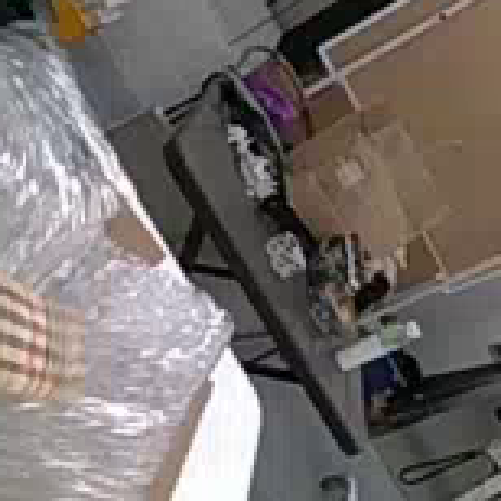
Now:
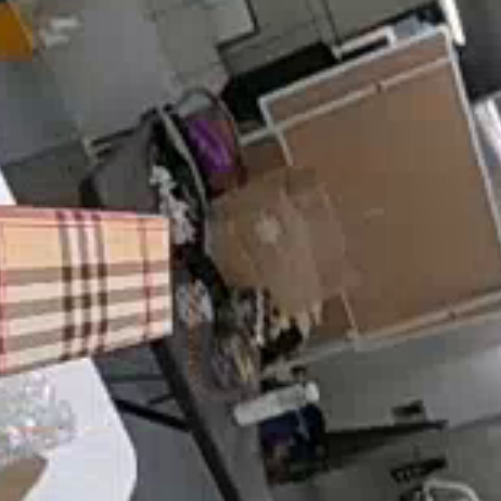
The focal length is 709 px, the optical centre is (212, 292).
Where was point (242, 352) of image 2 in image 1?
[338, 299]
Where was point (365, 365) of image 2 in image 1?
[457, 305]
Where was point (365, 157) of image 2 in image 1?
[435, 92]
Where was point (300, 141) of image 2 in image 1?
[365, 84]
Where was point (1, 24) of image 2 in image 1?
[61, 9]
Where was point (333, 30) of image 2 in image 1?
out of view
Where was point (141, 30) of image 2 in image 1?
out of view
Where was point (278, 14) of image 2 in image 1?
out of view
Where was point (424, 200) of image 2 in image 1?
out of view
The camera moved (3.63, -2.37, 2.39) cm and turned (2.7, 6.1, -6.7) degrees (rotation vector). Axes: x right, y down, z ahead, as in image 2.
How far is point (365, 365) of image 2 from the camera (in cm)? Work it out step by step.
Match in image 1: (457, 305)
Lens distortion: small
Corrected for the turn = (457, 305) rotated by (-2.7, -6.1, 6.7) degrees = (371, 361)
Disparity in x = 371 - 365 = 6 px, too small to triangulate
Depth: about 541.0 cm
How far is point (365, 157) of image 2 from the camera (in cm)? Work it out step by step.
Match in image 1: (435, 92)
Lens distortion: small
Corrected for the turn = (435, 92) rotated by (-2.7, -6.1, 6.7) degrees = (371, 155)
Disparity in x = 371 - 365 = 6 px, too small to triangulate
Depth: about 335.2 cm
